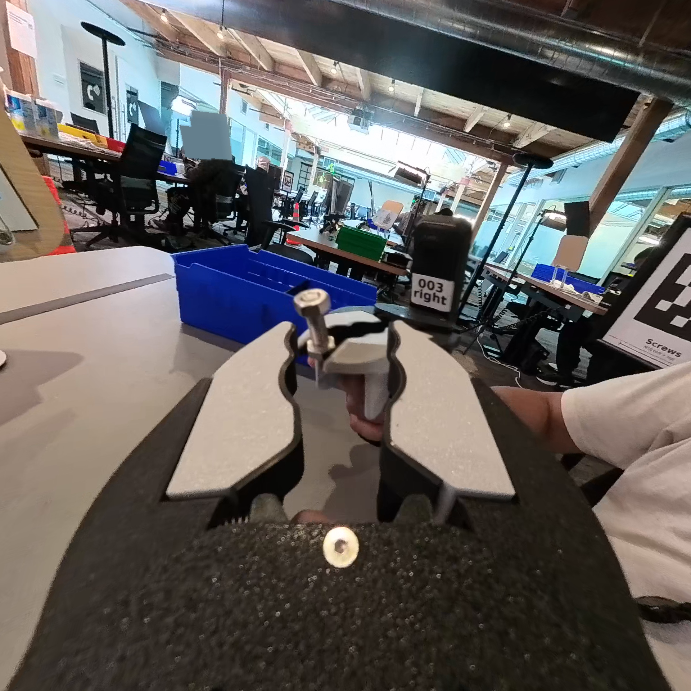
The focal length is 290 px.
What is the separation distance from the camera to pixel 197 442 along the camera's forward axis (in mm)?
71

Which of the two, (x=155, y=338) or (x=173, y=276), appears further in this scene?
(x=173, y=276)

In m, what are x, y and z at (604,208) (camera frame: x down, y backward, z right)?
(-1.602, -3.401, 3.037)

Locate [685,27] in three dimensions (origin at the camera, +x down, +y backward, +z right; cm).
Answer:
(-281.9, -257.3, 301.7)

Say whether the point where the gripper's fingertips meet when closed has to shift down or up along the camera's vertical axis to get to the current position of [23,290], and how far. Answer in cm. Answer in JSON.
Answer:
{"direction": "up", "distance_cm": 6.8}

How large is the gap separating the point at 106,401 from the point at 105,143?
3.286m

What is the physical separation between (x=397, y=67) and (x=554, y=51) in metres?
1.555

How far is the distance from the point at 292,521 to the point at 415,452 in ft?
0.662

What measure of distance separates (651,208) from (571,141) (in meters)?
1.723

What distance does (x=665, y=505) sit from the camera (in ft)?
0.893

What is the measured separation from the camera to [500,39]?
107.62 inches

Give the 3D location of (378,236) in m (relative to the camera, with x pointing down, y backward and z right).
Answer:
(-0.627, -1.676, 0.188)

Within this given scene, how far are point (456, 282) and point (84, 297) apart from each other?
51.9cm

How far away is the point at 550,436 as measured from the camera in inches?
15.93

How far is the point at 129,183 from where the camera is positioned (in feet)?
7.758

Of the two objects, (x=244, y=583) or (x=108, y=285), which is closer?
(x=244, y=583)

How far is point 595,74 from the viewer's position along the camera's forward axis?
276.6 cm

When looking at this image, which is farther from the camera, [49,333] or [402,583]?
[49,333]

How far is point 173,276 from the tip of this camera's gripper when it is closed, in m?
0.591

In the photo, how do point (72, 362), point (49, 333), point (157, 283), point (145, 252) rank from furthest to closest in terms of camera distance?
point (145, 252) > point (157, 283) > point (49, 333) > point (72, 362)

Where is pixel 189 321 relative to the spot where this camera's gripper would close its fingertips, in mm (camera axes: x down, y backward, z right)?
(-27, -299, -236)

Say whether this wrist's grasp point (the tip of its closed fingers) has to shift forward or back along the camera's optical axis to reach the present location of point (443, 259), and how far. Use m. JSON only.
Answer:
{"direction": "forward", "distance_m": 0.096}

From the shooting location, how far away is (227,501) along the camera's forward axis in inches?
2.40

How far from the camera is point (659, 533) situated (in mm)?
266

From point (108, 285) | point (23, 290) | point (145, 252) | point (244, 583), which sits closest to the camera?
point (244, 583)

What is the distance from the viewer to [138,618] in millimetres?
41

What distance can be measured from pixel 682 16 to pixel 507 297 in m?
2.684
